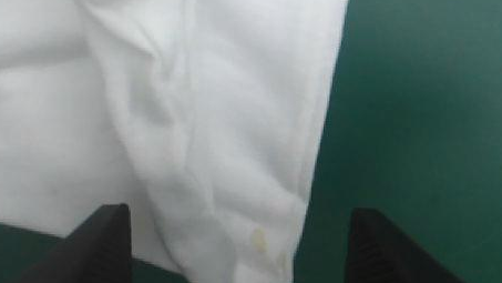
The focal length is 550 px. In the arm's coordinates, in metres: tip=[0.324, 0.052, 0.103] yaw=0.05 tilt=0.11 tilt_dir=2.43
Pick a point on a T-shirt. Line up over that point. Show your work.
T-shirt: at (234, 262)
Going straight down, the gripper lands at: (243, 207)
Offset right in the picture ~ -0.002 m
Offset up in the picture ~ -0.012 m
Picture right, in the arm's axes = (cos(yaw), sin(yaw)) = (cos(0.05), sin(0.05)) = (0.999, 0.050)
Picture up, in the arm's axes = (-sin(yaw), cos(yaw)) = (-0.050, 0.999)
Move = offset right * picture right + offset up * picture up = -0.002 * (0.999, 0.050) + (-0.012) * (-0.050, 0.999) = (-0.001, -0.012) m
New position = tip + move = (0.324, 0.052) + (-0.001, -0.012) = (0.323, 0.040) m
Distance to move = sqrt((-0.001)**2 + (-0.012)**2) = 0.012 m
Lined up already (within 0.02 m)? 0.012 < 0.02, so yes
